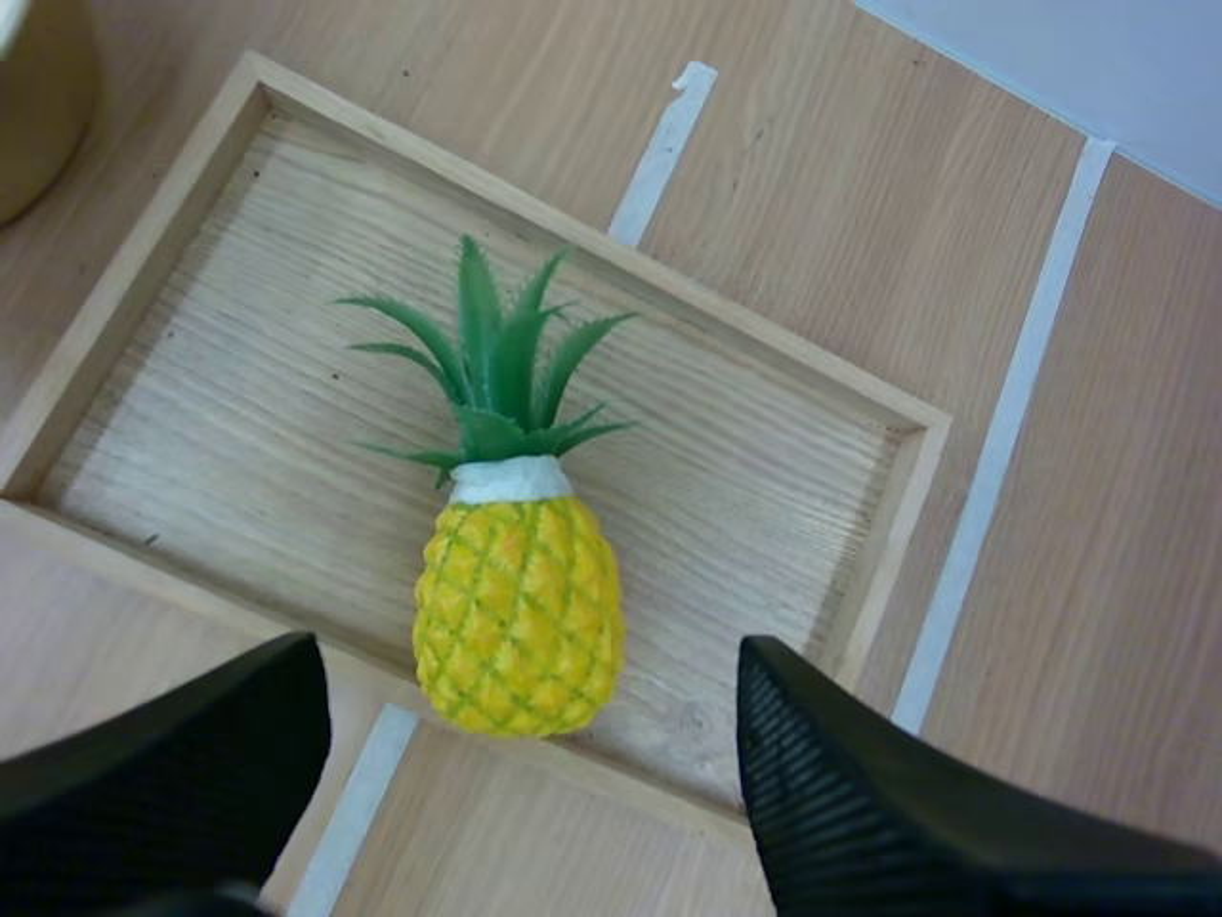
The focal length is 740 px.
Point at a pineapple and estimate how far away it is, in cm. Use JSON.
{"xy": [520, 619], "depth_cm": 18.4}
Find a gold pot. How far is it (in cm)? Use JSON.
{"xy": [48, 56], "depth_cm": 21.0}
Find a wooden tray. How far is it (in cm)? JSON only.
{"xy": [184, 430], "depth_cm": 22.9}
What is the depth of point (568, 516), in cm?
19.8
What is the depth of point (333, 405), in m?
0.238
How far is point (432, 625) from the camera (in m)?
0.191
